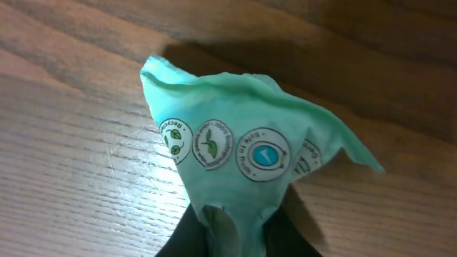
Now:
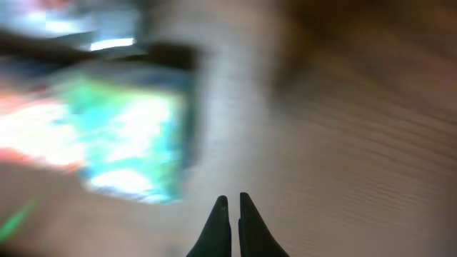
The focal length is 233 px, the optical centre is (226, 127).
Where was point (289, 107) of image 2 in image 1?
[28, 129]
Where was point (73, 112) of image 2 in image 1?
out of view
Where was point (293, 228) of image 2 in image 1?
out of view
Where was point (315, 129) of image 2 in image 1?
[66, 154]
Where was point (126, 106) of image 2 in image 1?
out of view
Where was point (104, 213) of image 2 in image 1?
out of view
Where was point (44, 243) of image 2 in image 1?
out of view
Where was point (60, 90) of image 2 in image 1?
out of view
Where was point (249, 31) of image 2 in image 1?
out of view
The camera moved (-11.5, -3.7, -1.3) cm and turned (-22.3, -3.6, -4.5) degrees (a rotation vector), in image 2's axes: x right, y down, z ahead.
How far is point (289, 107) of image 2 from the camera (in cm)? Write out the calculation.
Match in image 1: (28, 129)
Lens distortion: small
Corrected for the turn = (28, 129) rotated by (22.3, 3.6, 4.5) degrees = (40, 20)
Disparity in x = 40 - 289 = -249 px
Pixels from centre = 40 - 226 = -186 px
Depth = (focal length × move right - pixels from centre × move ahead) / disparity = (233 × (-11.5) - (-186) × (-1.3)) / (-249) = (-2679.5 - 241.8) / (-249) = -2921.3 / (-249) = 11.7 cm
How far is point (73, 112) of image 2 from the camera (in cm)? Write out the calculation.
Match in image 1: out of view, so can't triangulate
Depth ≈ 10.6 cm
